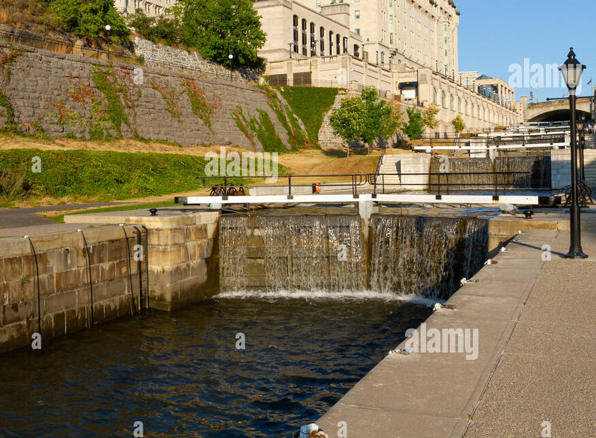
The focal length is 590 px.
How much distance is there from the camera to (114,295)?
14581 mm

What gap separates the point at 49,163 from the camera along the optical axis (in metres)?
26.4

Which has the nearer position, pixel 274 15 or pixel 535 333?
pixel 535 333

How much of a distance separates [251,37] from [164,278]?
5110cm

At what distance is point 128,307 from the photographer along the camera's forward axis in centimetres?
1506

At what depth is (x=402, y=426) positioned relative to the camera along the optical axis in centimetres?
467

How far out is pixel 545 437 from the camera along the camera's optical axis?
4569 mm

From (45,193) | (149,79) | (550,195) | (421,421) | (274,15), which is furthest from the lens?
(274,15)

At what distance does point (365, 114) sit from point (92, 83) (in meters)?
24.1

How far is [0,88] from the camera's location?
3023 cm

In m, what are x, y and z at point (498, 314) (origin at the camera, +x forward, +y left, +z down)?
(7.87, -2.53, 1.21)

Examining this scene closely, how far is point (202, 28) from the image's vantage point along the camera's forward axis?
6193 centimetres

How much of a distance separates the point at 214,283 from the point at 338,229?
403 cm

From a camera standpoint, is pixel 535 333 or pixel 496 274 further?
pixel 496 274

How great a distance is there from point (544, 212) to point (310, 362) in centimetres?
1121

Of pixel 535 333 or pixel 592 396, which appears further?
pixel 535 333

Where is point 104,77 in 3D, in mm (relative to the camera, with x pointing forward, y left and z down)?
(37478, 12639, -9264)

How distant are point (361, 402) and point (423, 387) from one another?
2.29ft

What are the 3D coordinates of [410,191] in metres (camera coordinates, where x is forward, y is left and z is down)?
(32.56, -6.02, -1.48)

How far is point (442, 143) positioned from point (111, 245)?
5519 cm

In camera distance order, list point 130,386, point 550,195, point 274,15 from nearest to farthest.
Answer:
1. point 130,386
2. point 550,195
3. point 274,15

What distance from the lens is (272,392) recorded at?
31.7 ft

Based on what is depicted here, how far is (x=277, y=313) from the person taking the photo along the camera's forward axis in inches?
587
